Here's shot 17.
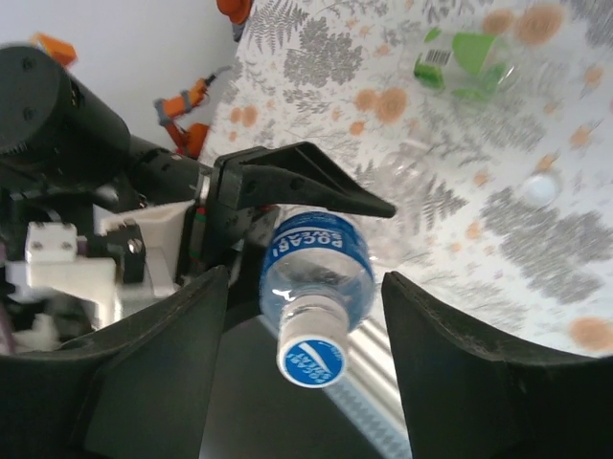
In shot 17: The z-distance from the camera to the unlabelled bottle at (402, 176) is 47.5 cm.
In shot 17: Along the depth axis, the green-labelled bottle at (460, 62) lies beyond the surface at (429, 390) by 28.3 cm.
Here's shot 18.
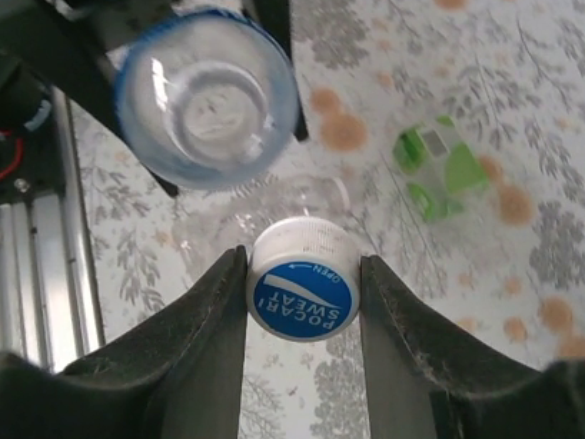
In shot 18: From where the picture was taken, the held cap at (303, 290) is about 13.7 cm away.
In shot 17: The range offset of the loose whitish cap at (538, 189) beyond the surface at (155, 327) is 29.0 cm.
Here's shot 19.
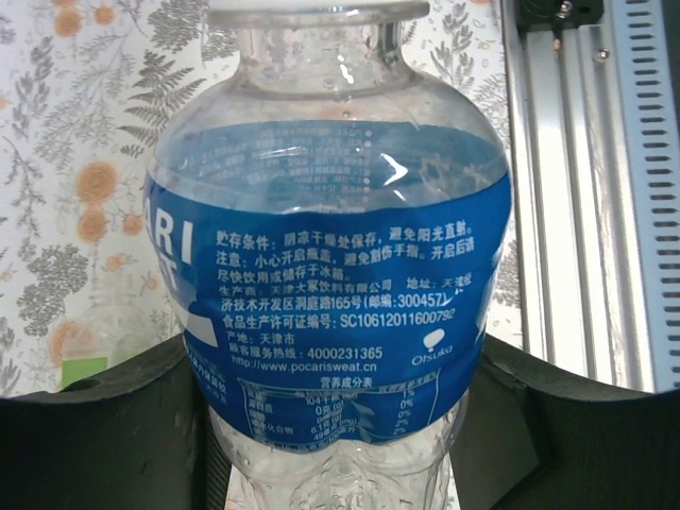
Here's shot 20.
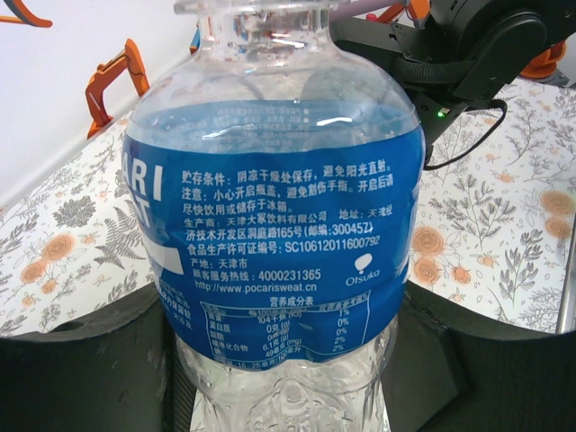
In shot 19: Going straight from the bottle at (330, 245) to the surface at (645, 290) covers 36.1 cm.
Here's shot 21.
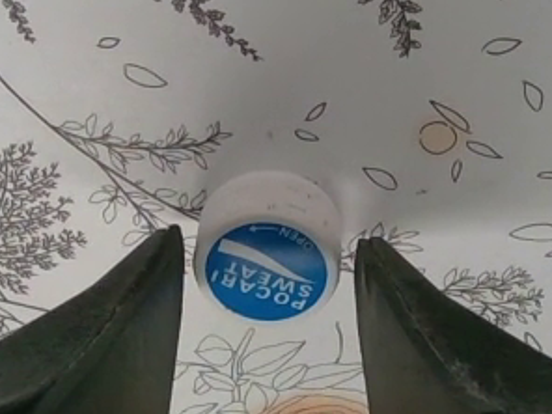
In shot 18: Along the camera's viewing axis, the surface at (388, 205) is 52.1 cm out.
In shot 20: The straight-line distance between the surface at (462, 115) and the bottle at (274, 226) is 59.9 cm.
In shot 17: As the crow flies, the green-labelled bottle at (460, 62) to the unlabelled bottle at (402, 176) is 14.6 cm.
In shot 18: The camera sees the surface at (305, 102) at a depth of 56.9 cm.
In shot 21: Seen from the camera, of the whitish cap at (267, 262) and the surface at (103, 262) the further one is the surface at (103, 262).
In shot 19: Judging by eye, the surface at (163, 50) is 39.9 cm from the camera.
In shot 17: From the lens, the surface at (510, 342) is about 7.7 cm away.
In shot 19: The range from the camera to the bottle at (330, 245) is 5.3 cm.
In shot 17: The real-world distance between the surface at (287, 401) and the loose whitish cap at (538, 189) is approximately 45.9 cm.
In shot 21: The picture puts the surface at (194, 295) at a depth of 17.0 cm.
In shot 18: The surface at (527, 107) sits 56.1 cm from the camera.
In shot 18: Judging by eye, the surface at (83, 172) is 54.2 cm from the camera.
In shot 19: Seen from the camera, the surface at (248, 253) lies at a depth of 5.4 cm.
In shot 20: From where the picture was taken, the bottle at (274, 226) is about 5.5 cm away.
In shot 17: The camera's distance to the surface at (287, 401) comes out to 58.7 cm.
